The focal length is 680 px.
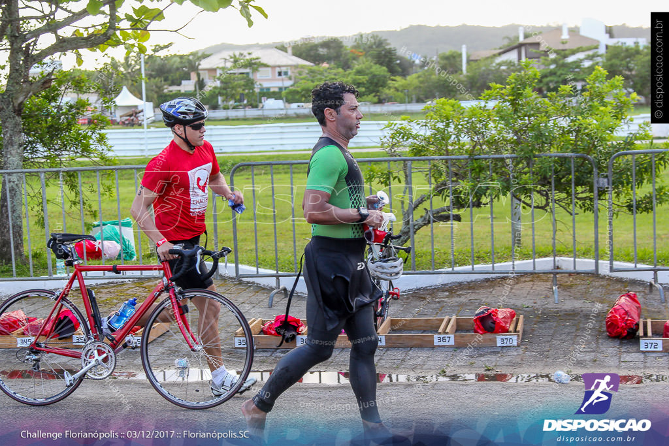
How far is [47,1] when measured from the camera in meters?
8.09

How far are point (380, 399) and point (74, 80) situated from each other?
707 centimetres

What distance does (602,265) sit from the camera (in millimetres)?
7691

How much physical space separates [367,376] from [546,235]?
8.49m

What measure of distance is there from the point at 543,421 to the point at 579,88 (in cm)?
501

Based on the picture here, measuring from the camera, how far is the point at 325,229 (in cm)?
393

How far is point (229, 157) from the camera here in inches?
1142

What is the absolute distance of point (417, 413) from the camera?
443cm

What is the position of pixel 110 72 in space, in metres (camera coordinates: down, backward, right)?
(-2.25, -10.20, -3.35)

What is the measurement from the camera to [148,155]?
33125 mm

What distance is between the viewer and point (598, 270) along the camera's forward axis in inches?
275

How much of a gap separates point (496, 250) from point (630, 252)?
6.03 feet

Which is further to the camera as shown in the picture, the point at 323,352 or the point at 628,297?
the point at 628,297

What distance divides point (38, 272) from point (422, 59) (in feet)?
60.6

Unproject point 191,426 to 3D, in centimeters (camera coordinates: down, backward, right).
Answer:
(129, -430, -90)

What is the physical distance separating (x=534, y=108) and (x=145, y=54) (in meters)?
5.03

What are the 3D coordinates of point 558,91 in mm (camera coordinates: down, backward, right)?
(-1413, -7340, 2408)

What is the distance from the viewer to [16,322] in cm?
578

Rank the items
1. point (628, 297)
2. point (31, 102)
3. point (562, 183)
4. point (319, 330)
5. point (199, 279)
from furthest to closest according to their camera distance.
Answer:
point (31, 102) → point (562, 183) → point (628, 297) → point (199, 279) → point (319, 330)

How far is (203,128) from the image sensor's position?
4629 millimetres

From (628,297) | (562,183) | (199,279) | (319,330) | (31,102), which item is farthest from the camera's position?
(31,102)

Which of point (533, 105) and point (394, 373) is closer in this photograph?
point (394, 373)

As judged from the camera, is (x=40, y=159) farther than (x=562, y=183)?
Yes
